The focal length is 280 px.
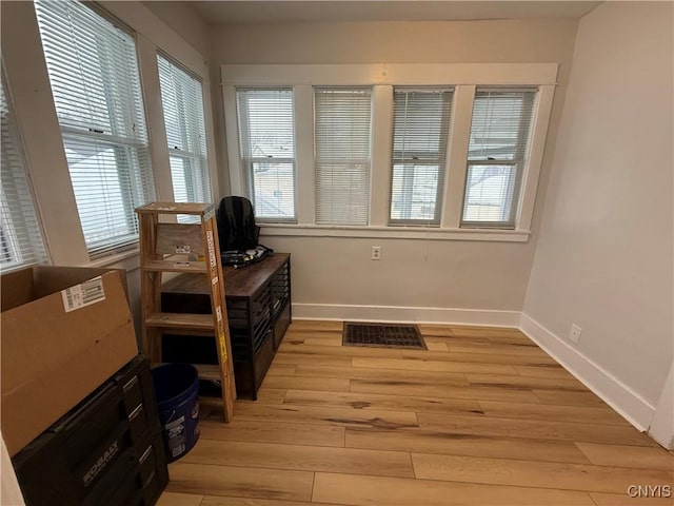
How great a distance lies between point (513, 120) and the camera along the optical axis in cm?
230

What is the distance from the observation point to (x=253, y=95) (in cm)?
235

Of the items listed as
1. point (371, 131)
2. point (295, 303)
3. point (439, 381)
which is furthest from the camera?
point (295, 303)

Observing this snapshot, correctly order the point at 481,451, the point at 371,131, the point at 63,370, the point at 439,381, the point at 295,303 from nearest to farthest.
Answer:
the point at 63,370 < the point at 481,451 < the point at 439,381 < the point at 371,131 < the point at 295,303

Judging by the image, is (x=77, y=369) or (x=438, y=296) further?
(x=438, y=296)

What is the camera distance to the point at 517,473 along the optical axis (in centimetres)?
131

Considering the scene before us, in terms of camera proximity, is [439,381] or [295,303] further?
[295,303]

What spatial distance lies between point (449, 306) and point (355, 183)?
4.80ft

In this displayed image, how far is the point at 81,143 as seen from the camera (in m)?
1.25

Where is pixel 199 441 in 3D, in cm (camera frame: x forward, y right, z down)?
(145, -72, 98)

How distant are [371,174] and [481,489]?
2117 mm

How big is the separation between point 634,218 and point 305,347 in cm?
233

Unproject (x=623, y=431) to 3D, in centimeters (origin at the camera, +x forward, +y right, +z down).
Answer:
(155, 160, 100)

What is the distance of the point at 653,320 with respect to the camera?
5.06 ft

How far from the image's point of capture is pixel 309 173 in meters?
2.41

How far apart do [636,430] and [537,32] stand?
107 inches

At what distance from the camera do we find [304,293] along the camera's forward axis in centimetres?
274

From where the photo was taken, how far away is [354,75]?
7.25 feet

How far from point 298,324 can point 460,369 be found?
143 centimetres

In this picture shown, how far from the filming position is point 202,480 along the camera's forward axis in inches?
49.7

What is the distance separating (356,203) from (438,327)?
4.57 ft

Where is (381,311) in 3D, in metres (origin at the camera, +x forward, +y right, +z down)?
(2.71, 0.44, 0.57)

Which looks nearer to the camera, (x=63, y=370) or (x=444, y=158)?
(x=63, y=370)
